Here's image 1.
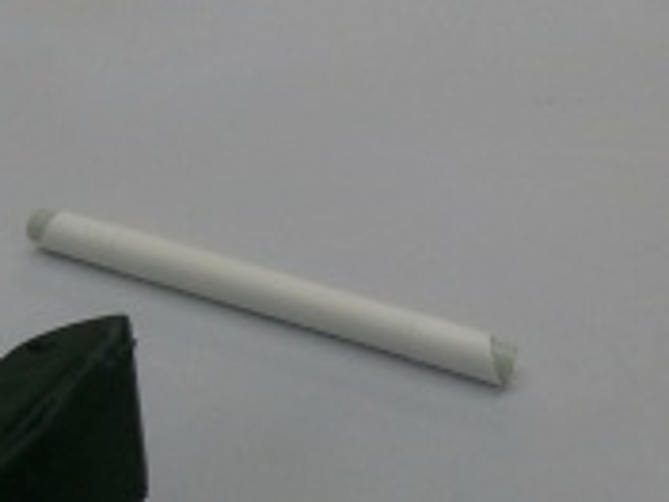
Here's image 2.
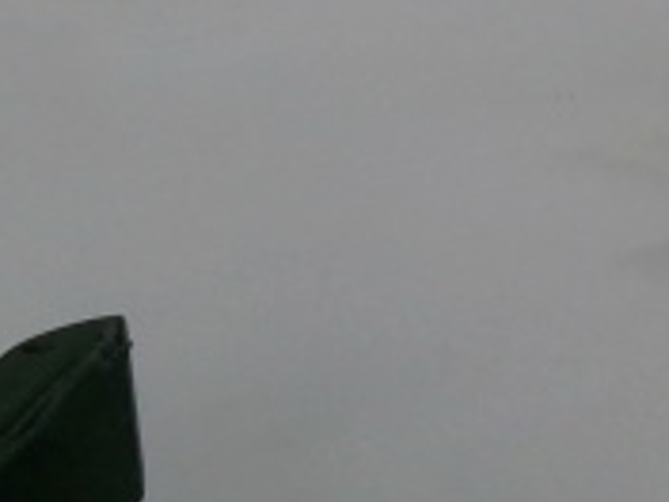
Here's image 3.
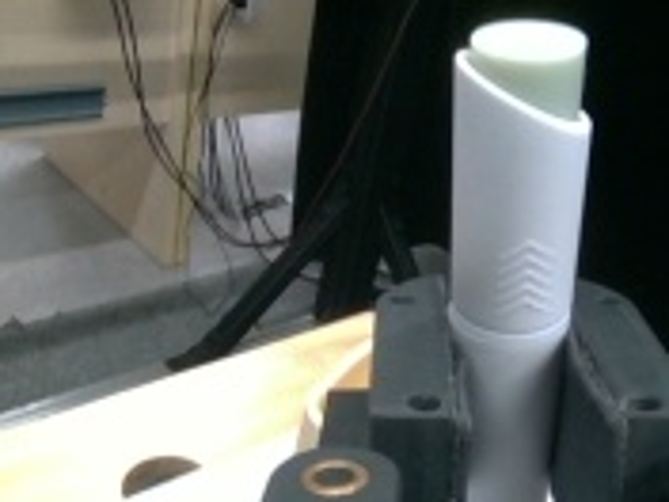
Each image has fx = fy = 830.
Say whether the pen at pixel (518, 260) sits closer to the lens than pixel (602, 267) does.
Yes
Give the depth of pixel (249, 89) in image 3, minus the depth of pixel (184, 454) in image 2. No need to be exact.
149 centimeters
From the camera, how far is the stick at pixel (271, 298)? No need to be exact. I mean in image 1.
23 centimeters
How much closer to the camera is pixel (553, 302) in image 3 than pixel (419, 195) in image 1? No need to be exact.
19 centimeters
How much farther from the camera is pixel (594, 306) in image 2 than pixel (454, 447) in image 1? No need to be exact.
4 centimeters
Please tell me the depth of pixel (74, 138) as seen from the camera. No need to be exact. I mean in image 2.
30 centimeters
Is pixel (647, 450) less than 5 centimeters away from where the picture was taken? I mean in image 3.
No
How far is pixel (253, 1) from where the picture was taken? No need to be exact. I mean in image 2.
39 centimeters
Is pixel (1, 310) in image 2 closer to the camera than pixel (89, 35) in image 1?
Yes
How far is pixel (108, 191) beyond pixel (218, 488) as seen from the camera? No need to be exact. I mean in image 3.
146 centimeters
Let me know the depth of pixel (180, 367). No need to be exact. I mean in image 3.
151 centimeters
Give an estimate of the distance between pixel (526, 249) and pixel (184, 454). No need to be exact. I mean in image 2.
13 centimeters
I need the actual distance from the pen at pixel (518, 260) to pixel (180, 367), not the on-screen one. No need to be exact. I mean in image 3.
147 centimeters
